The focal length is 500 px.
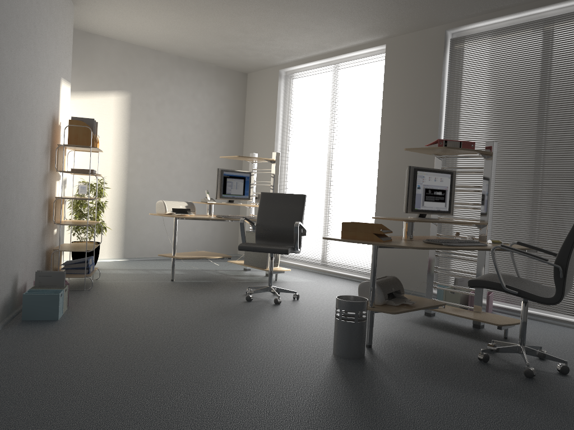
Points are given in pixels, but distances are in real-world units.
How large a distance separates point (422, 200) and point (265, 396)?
7.19 feet

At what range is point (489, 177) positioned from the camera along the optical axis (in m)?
4.11

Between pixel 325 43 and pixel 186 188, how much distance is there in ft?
9.61

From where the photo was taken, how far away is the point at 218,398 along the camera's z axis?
2427mm

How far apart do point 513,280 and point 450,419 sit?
1302mm

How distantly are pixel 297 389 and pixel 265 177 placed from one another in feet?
17.5

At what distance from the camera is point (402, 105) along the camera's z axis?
581 cm

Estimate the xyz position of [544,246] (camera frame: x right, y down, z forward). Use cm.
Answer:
(242, 30, 466)

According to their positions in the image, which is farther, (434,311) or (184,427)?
(434,311)

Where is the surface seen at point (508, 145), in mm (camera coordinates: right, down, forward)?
(2197, -688, 4939)

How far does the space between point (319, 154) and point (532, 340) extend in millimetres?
3974

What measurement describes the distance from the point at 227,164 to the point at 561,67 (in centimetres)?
489

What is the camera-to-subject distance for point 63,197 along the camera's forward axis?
15.2 feet

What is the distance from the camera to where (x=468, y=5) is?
4887 millimetres

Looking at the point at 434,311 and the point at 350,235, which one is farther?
the point at 434,311

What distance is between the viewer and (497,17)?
4983 millimetres

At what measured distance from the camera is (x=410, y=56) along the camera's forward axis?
18.9 ft

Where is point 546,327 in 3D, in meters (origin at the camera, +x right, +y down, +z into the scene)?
(2.27, 0.99, 4.34)

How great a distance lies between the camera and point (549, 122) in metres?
4.65

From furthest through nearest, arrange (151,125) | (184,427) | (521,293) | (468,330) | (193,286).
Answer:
(151,125)
(193,286)
(468,330)
(521,293)
(184,427)

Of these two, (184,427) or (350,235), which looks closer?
(184,427)

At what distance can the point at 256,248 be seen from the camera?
15.1ft

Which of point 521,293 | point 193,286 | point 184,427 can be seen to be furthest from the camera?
point 193,286
